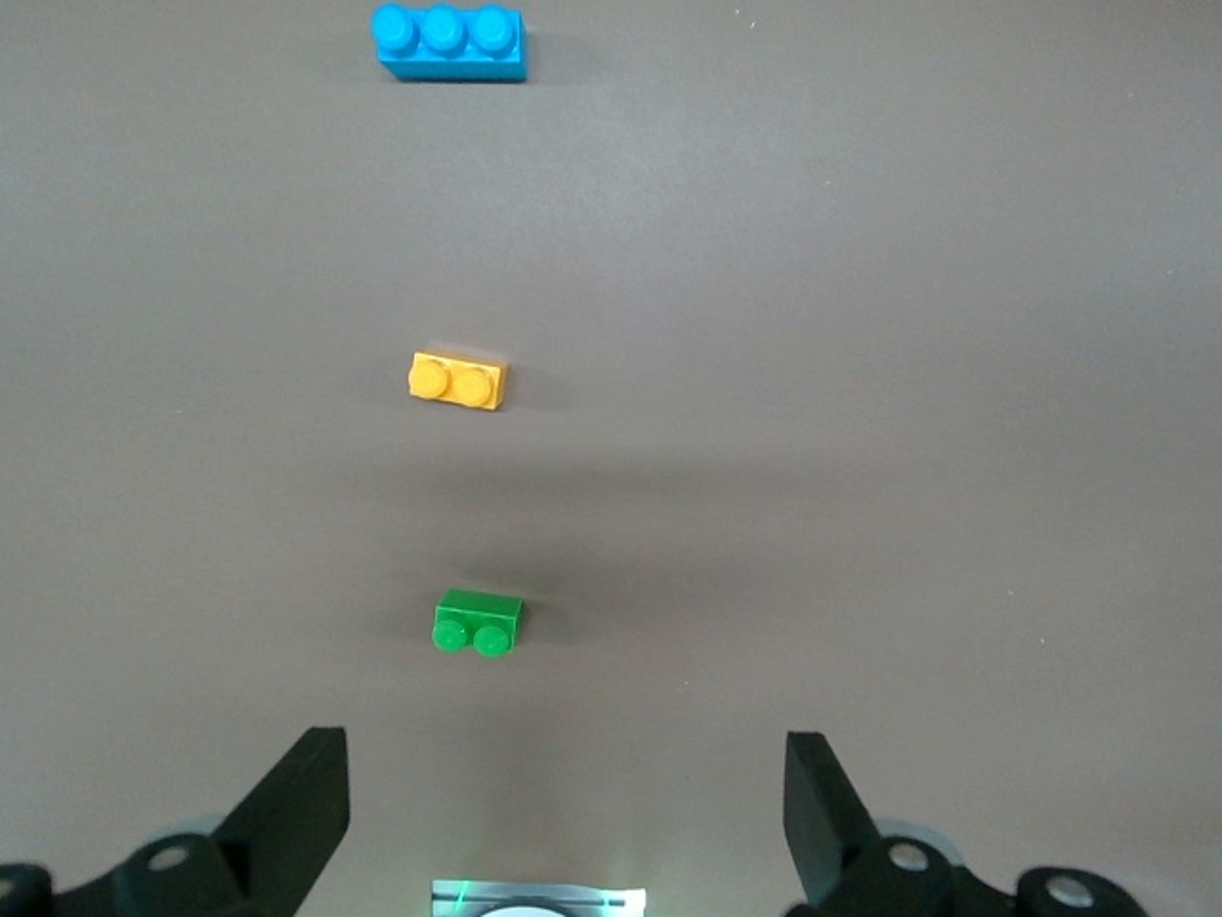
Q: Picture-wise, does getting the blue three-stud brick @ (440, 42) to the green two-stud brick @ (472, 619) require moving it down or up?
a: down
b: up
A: a: down
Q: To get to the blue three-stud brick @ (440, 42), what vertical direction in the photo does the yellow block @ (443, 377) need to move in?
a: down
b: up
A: b: up
